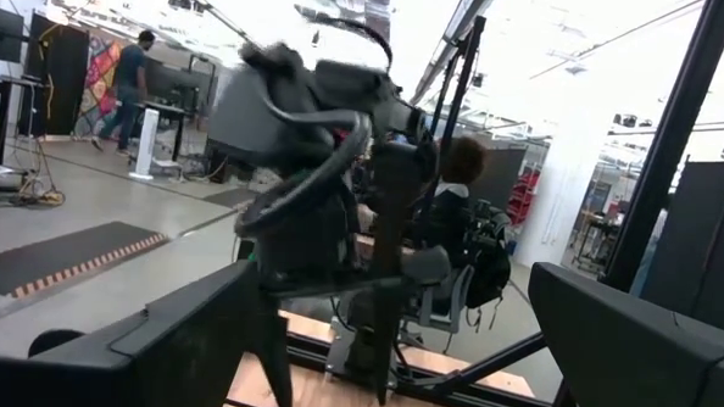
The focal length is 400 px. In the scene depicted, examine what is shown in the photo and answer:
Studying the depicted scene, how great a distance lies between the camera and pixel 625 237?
607mm

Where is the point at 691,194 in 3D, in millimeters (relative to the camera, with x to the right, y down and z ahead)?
(2336, -65, 2734)

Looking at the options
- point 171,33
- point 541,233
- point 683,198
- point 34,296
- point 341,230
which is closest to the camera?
point 341,230

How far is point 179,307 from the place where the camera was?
74 mm

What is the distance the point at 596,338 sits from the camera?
0.080m

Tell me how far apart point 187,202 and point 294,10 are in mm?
2720

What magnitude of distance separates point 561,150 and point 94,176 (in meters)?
5.405

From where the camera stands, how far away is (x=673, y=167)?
22.95 inches

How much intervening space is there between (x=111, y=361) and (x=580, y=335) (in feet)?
0.291

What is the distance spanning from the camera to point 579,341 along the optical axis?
0.085m

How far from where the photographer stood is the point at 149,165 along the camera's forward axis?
5.048 metres

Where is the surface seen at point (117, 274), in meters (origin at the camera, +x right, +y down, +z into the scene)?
(-1.597, 0.467, 2.572)

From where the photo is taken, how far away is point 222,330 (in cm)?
8.3

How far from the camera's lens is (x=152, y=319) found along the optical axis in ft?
0.225

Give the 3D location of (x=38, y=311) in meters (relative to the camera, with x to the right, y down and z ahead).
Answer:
(-1.661, 0.554, 2.014)

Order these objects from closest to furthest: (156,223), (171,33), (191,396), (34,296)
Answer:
(191,396) < (34,296) < (156,223) < (171,33)

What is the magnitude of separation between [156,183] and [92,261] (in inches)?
100.79

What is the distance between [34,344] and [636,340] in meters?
0.691

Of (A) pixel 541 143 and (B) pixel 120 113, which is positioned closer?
(A) pixel 541 143

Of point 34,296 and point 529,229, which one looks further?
point 529,229

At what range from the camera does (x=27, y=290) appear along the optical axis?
7.101ft

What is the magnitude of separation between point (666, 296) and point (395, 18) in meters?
3.678

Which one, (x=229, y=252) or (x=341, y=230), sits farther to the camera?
(x=229, y=252)
